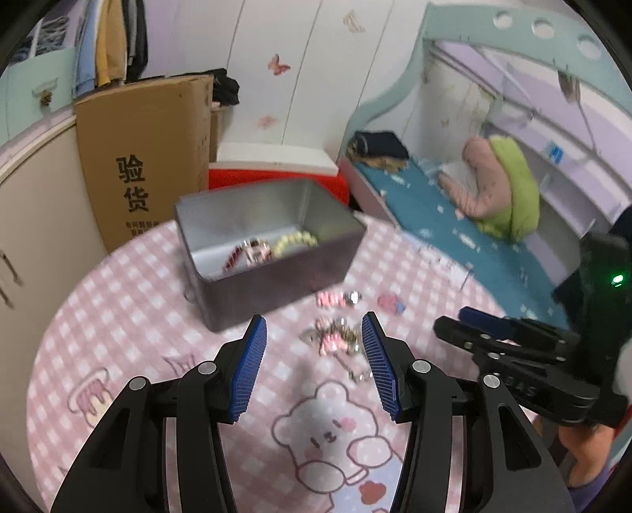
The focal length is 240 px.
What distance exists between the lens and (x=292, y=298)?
0.684 feet

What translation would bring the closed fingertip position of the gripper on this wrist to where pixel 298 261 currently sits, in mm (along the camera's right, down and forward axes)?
(-10, -36, 44)

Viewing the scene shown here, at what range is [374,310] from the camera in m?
0.232

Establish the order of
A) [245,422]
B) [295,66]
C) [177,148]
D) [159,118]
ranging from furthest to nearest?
[295,66] > [177,148] > [159,118] > [245,422]

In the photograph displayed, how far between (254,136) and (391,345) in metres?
1.483

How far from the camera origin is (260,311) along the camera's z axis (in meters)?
0.193

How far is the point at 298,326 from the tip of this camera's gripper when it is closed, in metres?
0.075

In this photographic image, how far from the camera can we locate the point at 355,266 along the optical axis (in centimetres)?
26.9

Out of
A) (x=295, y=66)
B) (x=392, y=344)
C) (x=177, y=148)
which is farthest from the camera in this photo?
(x=295, y=66)

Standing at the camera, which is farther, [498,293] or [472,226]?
[472,226]

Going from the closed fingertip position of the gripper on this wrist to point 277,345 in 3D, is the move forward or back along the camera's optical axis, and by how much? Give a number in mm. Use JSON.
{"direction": "forward", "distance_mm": 55}

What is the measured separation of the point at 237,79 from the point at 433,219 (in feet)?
4.127

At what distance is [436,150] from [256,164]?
137.7 cm

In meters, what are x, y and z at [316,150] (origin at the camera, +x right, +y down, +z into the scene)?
(0.031, -0.697, 1.409)

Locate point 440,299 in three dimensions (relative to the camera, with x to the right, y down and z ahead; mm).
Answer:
(154, 44, 262)

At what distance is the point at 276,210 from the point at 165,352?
17.7 centimetres

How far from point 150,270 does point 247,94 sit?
4.299 ft

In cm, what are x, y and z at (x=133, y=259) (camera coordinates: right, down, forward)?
(-18.5, -0.3, 20.5)

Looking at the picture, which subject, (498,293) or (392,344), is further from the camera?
(498,293)

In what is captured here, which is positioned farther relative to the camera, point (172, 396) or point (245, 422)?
point (245, 422)

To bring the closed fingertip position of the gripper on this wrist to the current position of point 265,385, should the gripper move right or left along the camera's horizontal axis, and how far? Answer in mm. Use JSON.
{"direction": "left", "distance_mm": 34}

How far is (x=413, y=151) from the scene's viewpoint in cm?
156.1

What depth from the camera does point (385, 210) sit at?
1042mm

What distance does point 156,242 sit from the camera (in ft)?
0.747

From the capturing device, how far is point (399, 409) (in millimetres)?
62

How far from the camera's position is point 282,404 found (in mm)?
153

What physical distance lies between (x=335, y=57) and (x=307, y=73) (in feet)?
0.632
